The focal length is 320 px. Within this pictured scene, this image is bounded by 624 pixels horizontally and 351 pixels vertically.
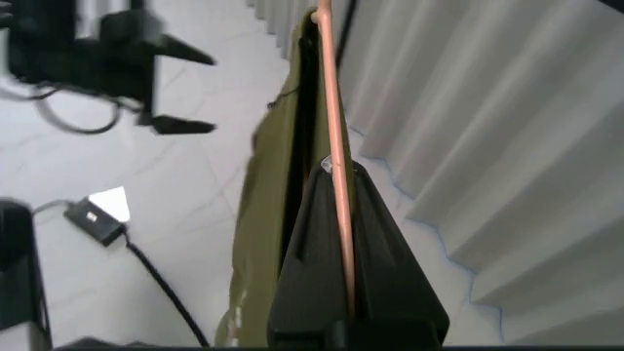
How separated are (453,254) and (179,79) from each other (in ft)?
5.458

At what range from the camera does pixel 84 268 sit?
1.045 metres

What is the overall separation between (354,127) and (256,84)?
66.5 centimetres

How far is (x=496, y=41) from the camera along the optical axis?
0.939m

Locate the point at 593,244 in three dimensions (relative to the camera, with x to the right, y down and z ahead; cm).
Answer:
(76.0, 19.0, 83.2)

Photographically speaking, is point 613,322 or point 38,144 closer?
point 613,322

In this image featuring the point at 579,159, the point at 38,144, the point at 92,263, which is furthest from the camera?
the point at 38,144

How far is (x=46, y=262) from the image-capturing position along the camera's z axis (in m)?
1.031

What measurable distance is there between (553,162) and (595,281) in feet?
1.161

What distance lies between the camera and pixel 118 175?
4.267ft

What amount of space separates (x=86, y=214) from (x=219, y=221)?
0.466 m

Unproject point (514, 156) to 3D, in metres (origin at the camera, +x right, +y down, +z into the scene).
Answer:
(0.652, -0.054, 0.998)

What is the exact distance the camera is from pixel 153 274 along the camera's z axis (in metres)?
1.083

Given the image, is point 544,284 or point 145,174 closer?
point 544,284

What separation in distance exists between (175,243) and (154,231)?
91 millimetres

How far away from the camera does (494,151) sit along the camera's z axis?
104.8 centimetres

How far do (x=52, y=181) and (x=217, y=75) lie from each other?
1.027m

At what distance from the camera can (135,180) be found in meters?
1.304

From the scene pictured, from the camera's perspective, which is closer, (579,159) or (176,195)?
(579,159)

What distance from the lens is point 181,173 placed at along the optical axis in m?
1.403

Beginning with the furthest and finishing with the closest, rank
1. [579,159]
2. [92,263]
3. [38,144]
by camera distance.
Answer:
[38,144] > [92,263] > [579,159]

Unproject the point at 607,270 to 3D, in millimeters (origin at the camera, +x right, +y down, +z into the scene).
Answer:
(802, 262, 836)

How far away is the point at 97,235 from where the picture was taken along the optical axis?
1.078 m
